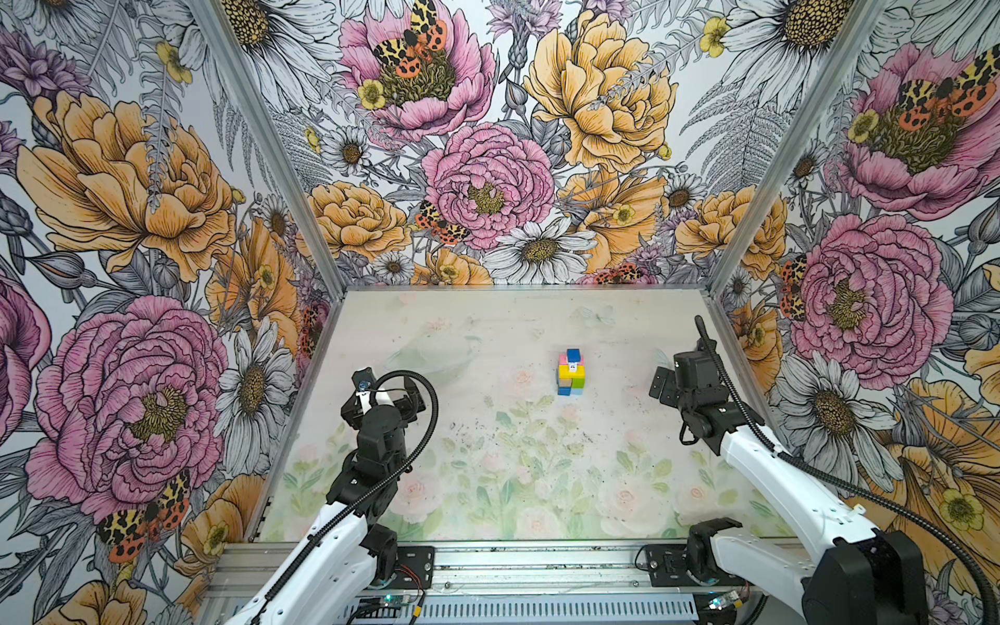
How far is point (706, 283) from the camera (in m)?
1.277
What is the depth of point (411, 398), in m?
0.741
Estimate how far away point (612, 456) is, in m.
0.899
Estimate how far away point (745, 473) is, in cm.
54.6
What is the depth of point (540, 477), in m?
0.866
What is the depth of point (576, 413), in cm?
97.3
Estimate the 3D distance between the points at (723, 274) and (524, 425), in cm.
78.4
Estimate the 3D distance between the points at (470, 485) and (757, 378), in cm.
82.3
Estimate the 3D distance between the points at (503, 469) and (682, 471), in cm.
39.7
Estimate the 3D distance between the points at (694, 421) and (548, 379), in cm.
45.8
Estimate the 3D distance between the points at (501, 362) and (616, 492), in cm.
42.3
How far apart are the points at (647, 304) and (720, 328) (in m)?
0.216
